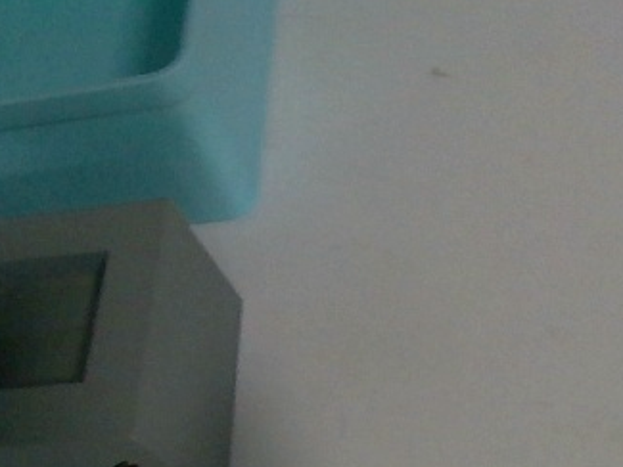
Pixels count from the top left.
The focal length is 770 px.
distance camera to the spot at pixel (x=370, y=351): 31.5 cm
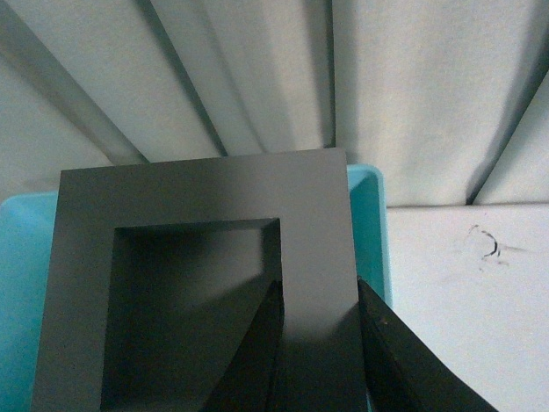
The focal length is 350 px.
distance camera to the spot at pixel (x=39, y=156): 30.2 cm
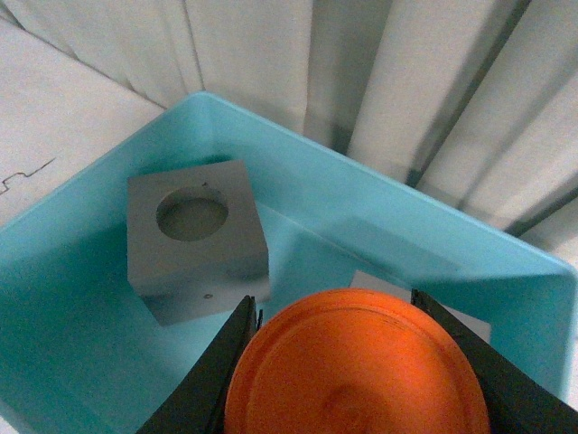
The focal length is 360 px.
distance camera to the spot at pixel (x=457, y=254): 26.8 cm
